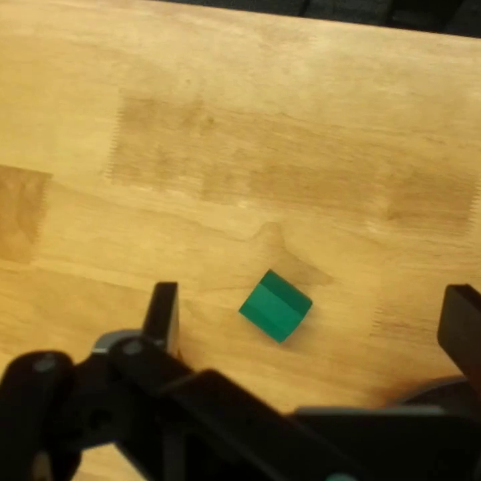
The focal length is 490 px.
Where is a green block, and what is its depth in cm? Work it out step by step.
Position in the image: (275, 306)
Edges: (252, 289), (299, 325)
Size in pixels = √((299 - 252)² + (325 - 289)²) = 59 px
Real size ≈ 3.9 cm
Depth = focal length · real size / size in pixels = 490 · 3.9 / 59 = 32.4 cm
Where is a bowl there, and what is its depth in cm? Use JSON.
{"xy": [430, 393], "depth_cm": 34.2}
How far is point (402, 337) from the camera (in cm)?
35.4
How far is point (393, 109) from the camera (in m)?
0.356
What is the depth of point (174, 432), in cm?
9.5
